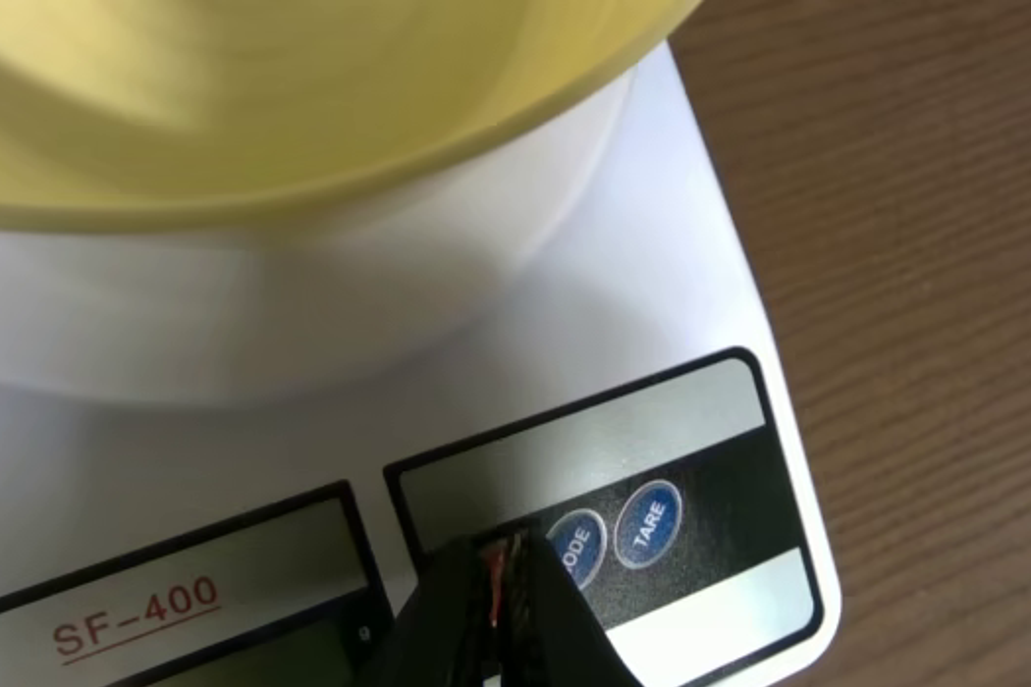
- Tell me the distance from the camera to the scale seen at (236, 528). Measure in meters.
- 0.096 m
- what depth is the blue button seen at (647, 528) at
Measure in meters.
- 0.109 m
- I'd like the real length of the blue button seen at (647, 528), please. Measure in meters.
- 0.016 m
